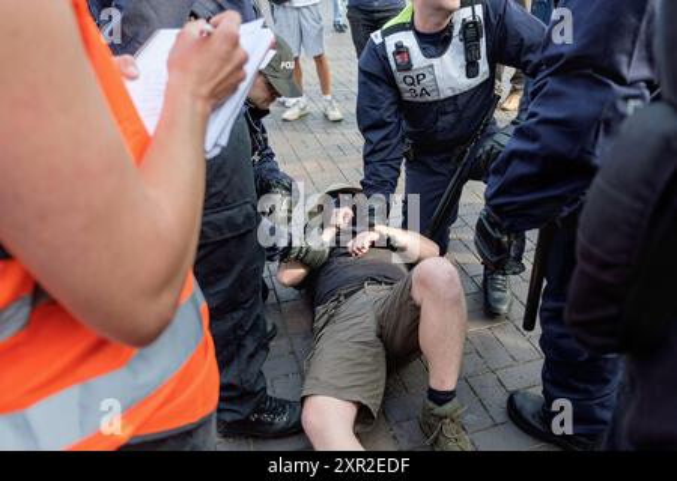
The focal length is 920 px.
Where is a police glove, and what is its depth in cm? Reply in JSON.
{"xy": [497, 245], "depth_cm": 247.3}
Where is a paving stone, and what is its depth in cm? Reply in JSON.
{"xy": [503, 439], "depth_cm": 251.4}
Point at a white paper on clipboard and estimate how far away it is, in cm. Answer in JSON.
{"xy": [160, 77], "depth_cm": 161.8}
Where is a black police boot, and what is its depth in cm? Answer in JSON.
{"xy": [539, 423], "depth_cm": 248.2}
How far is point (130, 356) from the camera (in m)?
1.555
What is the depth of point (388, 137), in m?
3.082
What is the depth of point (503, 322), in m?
2.963
